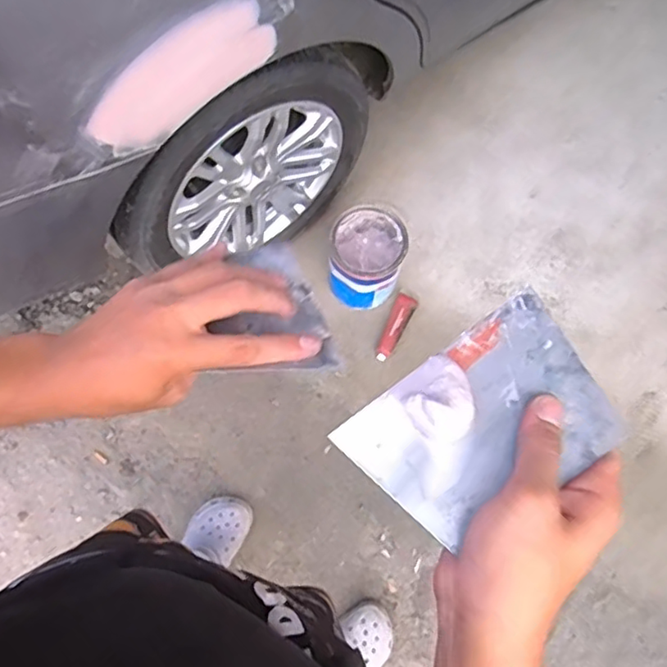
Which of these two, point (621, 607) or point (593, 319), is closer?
point (621, 607)

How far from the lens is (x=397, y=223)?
1293 millimetres

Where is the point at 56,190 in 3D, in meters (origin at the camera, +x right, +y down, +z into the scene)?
(-0.382, -0.198, 0.835)

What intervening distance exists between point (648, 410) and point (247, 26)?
1.169m

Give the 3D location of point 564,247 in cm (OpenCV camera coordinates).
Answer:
(58.0, -21.5, 151.8)

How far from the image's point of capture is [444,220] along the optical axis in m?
1.527

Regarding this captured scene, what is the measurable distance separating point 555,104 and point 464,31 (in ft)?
1.652

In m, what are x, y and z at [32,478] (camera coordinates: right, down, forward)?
(-0.675, 0.324, 1.355)

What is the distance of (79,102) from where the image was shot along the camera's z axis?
0.753 m

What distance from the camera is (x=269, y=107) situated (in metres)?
1.044

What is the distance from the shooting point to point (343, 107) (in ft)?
3.870

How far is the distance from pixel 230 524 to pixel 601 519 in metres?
1.090

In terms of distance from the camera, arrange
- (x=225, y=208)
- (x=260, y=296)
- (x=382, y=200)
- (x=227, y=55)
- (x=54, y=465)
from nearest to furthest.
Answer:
(x=260, y=296) < (x=227, y=55) < (x=225, y=208) < (x=54, y=465) < (x=382, y=200)

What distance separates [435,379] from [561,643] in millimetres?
1207

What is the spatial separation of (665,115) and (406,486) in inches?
66.78

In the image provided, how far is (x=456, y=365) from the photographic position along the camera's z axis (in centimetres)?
33.8

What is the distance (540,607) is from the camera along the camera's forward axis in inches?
10.99

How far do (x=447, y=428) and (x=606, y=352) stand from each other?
126.1 cm

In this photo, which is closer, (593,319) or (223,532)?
(223,532)

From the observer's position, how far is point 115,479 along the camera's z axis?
1360 mm

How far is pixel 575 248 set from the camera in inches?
59.76

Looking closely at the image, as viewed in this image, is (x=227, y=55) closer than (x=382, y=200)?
Yes

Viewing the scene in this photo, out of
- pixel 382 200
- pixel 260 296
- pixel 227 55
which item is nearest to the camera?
pixel 260 296
